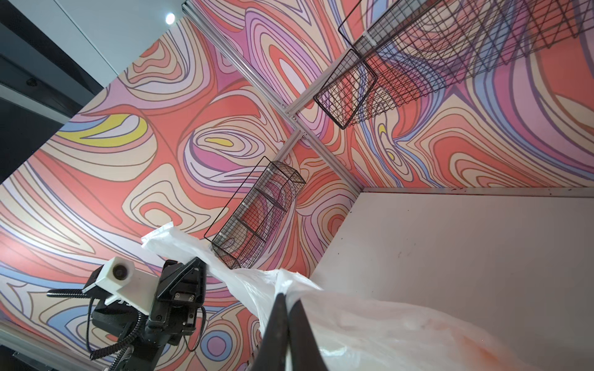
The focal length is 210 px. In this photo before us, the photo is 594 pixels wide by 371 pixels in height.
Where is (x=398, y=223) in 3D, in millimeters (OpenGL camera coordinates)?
(357, -114, -662)

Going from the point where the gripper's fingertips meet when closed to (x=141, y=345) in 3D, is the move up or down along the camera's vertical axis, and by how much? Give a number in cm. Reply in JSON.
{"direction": "down", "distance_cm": 18.8}

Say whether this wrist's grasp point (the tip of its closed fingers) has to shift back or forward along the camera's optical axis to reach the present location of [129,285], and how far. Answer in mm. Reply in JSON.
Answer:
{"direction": "forward", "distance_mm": 196}

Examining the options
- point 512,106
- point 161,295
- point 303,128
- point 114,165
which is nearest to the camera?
point 161,295

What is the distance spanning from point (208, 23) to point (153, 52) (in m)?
0.216

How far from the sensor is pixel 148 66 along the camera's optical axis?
2.298 ft

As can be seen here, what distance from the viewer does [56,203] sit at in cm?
60.5

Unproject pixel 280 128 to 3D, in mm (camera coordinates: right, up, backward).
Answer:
(-27, 219, -867)

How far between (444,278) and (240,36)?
0.882 meters

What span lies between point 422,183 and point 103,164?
1.028 meters

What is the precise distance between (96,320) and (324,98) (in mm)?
733

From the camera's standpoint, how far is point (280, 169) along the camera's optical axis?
827 millimetres

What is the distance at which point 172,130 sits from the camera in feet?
2.371

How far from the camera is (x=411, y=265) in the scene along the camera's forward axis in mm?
542

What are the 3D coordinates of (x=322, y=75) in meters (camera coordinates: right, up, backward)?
(0.099, 0.284, -0.577)

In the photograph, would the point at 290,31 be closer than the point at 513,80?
No

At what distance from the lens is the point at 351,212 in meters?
0.882

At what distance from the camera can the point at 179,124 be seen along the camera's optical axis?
730 millimetres

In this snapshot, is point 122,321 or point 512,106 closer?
point 122,321

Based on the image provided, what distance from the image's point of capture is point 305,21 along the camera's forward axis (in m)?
0.527

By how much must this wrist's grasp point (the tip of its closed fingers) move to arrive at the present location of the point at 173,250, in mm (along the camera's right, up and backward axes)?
(-172, -41, -218)

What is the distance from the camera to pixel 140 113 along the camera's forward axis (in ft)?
2.262

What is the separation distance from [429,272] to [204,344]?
2.508 feet

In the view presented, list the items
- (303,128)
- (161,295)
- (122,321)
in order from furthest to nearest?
(303,128) > (122,321) > (161,295)

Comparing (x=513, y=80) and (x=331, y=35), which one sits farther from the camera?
(x=331, y=35)

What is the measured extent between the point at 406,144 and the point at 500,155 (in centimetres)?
20.4

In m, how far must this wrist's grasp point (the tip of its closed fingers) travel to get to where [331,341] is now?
0.027
